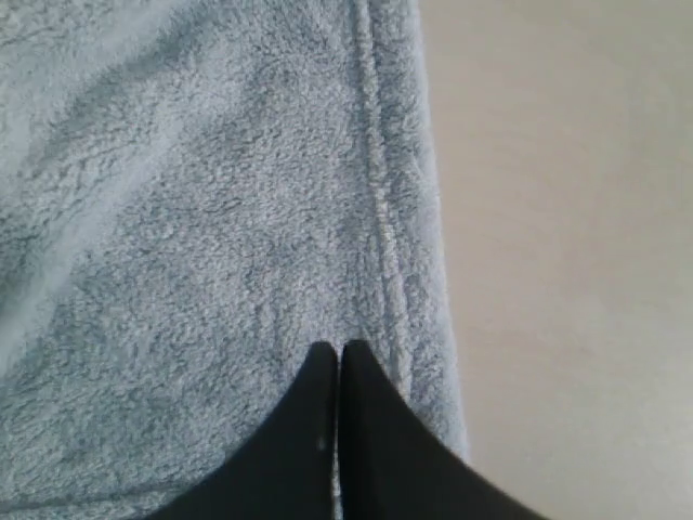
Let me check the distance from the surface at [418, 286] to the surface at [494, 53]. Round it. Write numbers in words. eight centimetres
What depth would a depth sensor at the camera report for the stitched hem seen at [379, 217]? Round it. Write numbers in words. seventeen centimetres
